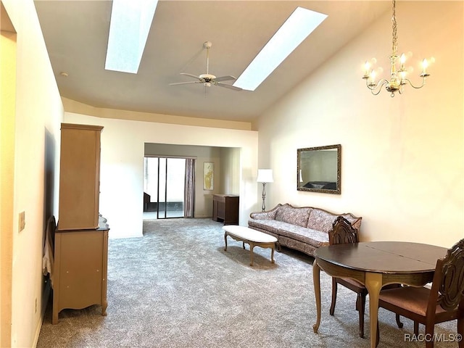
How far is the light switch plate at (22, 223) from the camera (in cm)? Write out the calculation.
Edges: (22, 211), (22, 231)
Real size ≈ 12.1 cm
Size in the image = 231 - 211 = 20 px
Focal length ≈ 290 px
Distance = focal length * real size / size in the image = 290 * 12.1 / 20 = 175.4 cm
